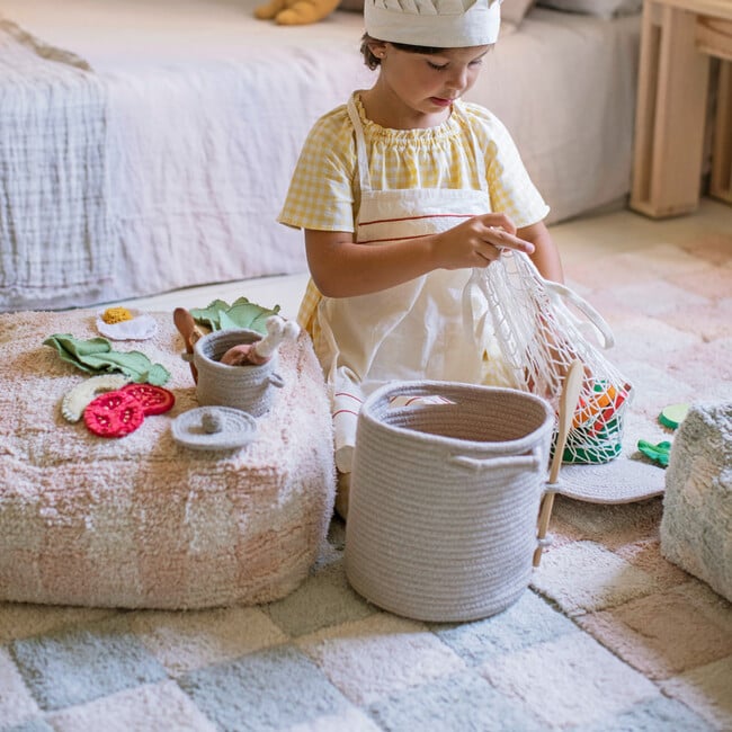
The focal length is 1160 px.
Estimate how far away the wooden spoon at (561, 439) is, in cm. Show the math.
Opposite edges: (578, 361), (532, 564)
True size across the view ≈ 23.6 cm
Size in pixels = √((578 − 532)² + (564 − 361)²) = 208 px
Depth = focal length × true size ÷ size in pixels = 1160 × 23.6 ÷ 208 = 131.6 cm
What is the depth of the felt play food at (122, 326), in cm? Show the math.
Opposite edges: (95, 323), (157, 325)
True size across the view ≈ 8.2 cm
Size in pixels = √((157 − 95)² + (325 − 323)²) = 62 px
Depth = focal length × true size ÷ size in pixels = 1160 × 8.2 ÷ 62 = 153.4 cm
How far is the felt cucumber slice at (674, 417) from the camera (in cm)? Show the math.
Opposite edges: (658, 416), (685, 416)
True size across the view ≈ 4.2 cm
Size in pixels = 685 − 658 = 27 px
Depth = focal length × true size ÷ size in pixels = 1160 × 4.2 ÷ 27 = 180.4 cm
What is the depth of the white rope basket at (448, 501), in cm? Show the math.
Opposite edges: (448, 381), (448, 622)
True size across the view ≈ 25.8 cm
Size in pixels = 622 − 381 = 241 px
Depth = focal length × true size ÷ size in pixels = 1160 × 25.8 ÷ 241 = 124.2 cm
